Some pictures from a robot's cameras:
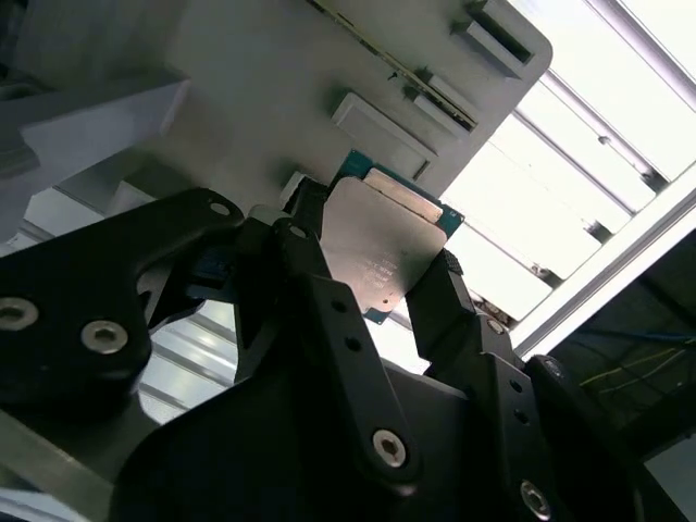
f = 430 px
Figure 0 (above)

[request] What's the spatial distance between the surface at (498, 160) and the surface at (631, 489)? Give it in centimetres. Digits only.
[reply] 18.9
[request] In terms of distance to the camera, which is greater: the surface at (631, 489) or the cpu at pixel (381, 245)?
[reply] cpu at pixel (381, 245)
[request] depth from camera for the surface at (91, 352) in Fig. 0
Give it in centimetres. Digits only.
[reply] 6.1
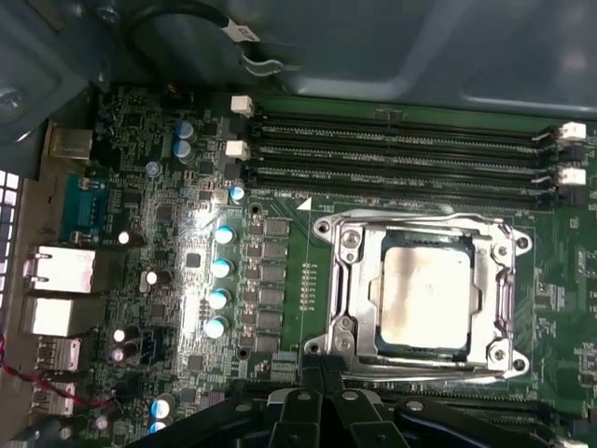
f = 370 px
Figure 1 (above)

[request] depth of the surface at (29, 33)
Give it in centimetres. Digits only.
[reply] 10.4
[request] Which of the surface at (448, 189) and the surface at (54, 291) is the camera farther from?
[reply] surface at (448, 189)
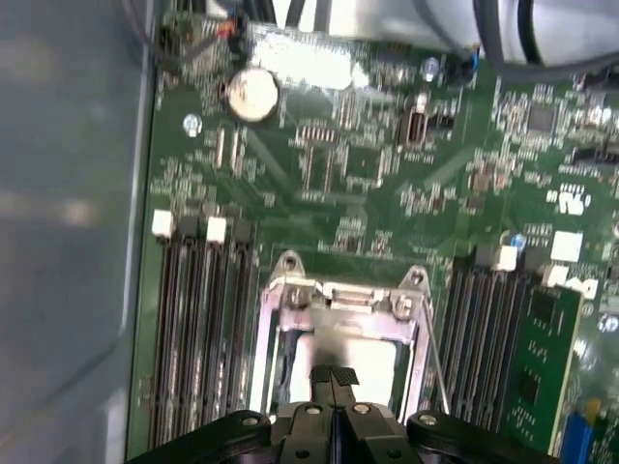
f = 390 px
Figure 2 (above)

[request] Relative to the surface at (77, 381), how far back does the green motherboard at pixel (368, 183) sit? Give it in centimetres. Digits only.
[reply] 3.8
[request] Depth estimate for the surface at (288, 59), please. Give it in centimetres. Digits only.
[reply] 15.8
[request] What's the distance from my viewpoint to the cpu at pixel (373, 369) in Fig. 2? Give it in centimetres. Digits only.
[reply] 16.6
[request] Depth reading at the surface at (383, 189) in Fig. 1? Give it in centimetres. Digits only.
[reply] 17.6
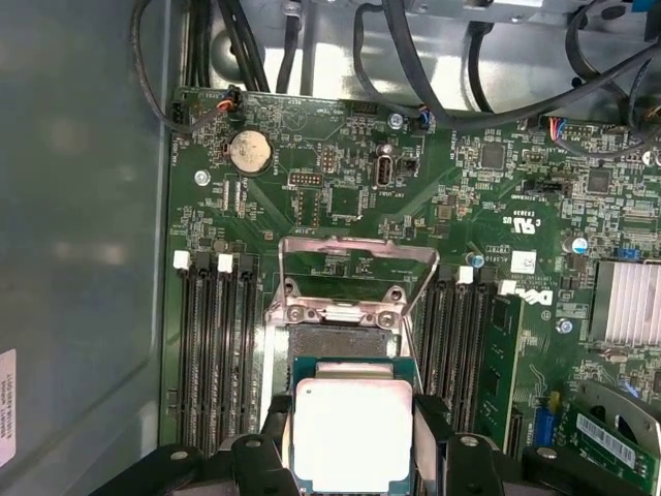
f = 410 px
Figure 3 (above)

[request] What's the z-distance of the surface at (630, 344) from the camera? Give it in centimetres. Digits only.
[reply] 22.2
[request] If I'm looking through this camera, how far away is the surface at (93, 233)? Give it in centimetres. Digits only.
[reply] 14.3
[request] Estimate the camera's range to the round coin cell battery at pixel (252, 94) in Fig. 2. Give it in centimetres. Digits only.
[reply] 15.3
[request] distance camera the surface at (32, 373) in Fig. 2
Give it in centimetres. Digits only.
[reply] 10.3
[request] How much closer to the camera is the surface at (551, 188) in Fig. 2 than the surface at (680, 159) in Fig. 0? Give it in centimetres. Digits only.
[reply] 7.1
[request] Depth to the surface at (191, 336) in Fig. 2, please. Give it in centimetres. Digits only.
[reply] 16.7
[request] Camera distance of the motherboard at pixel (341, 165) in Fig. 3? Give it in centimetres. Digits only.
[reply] 20.9
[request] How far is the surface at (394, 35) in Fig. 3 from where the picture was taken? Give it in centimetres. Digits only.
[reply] 14.3
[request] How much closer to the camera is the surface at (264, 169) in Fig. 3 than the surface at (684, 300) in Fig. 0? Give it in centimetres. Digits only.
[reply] 102.3
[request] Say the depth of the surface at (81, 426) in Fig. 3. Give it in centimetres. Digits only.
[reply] 14.3
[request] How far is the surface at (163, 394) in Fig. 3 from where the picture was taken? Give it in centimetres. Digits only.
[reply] 21.4
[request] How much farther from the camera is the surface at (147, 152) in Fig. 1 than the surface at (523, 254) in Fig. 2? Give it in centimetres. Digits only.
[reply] 2.4
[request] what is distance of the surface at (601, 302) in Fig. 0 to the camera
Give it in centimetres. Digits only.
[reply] 28.2
